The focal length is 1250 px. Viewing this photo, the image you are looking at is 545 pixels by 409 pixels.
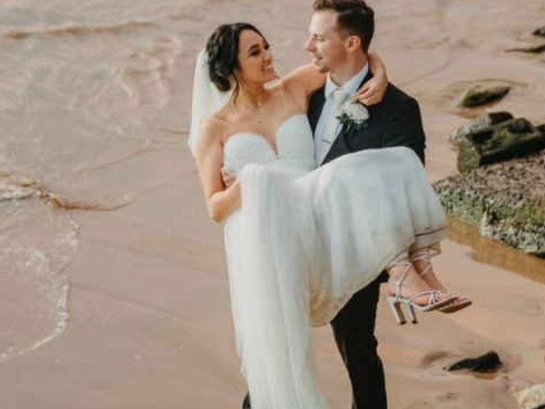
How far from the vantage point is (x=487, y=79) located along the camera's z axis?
11.2m

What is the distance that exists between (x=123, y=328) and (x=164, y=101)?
4455 mm

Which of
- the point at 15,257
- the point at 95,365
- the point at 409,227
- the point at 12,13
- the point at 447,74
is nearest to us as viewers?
the point at 409,227

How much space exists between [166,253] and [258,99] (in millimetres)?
3071

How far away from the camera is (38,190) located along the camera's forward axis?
9383mm

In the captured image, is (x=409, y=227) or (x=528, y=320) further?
(x=528, y=320)

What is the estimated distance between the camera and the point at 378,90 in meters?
5.09

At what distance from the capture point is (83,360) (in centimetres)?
691

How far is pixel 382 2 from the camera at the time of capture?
14081mm

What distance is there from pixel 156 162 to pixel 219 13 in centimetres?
458

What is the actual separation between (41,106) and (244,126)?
6367 mm

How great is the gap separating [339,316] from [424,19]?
868cm

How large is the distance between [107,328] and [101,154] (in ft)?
10.1

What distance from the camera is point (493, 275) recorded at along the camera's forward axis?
24.7 feet

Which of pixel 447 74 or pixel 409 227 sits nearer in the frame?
pixel 409 227

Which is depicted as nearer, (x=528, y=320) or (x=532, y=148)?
(x=528, y=320)

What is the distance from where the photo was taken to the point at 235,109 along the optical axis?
5268 millimetres

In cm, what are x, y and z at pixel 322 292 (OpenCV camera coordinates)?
(20, 35, 500)

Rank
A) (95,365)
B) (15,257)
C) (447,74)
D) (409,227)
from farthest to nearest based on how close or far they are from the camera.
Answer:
1. (447,74)
2. (15,257)
3. (95,365)
4. (409,227)

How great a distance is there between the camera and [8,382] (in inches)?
264

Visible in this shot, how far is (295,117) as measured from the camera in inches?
208

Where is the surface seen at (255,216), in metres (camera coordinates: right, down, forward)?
(-0.07, 0.04, 4.78)

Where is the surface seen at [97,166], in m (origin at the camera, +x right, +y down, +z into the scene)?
(-1.37, -0.30, 9.85)
